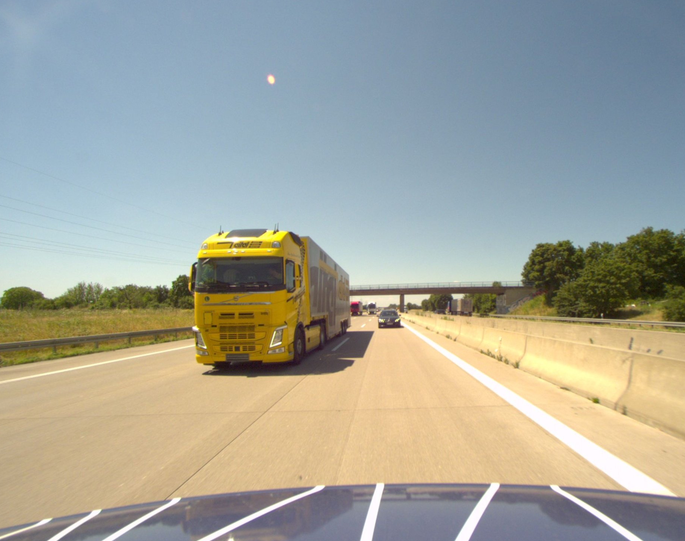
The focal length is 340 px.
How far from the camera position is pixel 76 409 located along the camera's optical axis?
6.53 m

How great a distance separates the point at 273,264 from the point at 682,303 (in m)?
38.7

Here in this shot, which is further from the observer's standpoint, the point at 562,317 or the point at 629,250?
the point at 629,250

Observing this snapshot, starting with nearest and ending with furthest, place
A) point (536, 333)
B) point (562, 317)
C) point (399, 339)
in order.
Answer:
point (536, 333)
point (399, 339)
point (562, 317)

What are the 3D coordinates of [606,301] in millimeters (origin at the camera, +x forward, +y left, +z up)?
(40768, -34773, -3941)

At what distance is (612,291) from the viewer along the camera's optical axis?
39.2m

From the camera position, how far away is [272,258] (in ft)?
29.3

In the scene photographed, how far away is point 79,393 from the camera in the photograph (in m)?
7.91

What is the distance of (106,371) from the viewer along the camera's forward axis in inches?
434

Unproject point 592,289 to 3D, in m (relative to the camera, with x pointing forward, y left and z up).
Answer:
(40.73, -32.54, -2.28)

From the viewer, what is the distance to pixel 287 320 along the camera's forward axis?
8.95m

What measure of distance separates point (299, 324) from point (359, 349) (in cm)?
448

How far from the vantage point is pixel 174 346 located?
1844cm

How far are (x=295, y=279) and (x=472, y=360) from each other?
5.59 meters

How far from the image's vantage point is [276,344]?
28.1 ft

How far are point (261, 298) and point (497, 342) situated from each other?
6.77 m

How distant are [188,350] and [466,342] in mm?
12373

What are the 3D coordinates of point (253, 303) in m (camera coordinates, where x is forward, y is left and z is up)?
(8.78, 2.19, -0.86)

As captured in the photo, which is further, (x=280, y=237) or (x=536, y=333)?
(x=536, y=333)

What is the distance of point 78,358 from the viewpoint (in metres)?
14.8

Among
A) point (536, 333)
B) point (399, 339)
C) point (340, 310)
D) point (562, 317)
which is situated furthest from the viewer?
point (562, 317)

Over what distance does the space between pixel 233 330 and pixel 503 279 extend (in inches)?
2729
